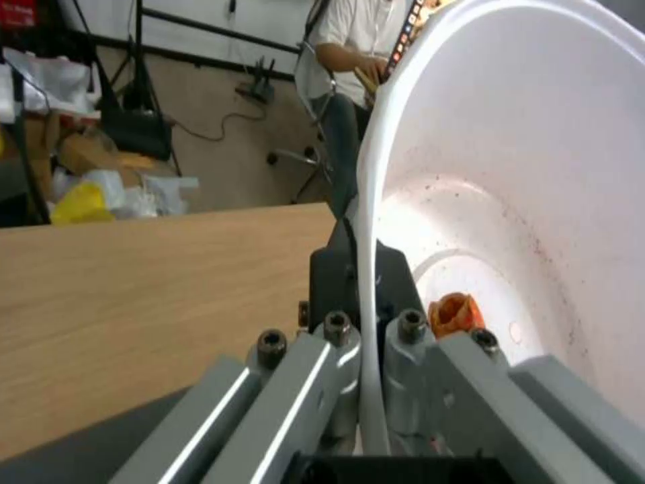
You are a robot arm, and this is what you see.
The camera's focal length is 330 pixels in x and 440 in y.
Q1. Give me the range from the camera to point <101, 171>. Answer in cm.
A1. Estimated at 142.0 centimeters.

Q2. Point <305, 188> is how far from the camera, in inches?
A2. The depth is 90.4 inches.

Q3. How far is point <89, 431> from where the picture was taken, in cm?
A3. Approximately 37.5 centimeters.

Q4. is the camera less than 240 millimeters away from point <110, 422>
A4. no

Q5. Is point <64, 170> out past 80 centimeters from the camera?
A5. yes

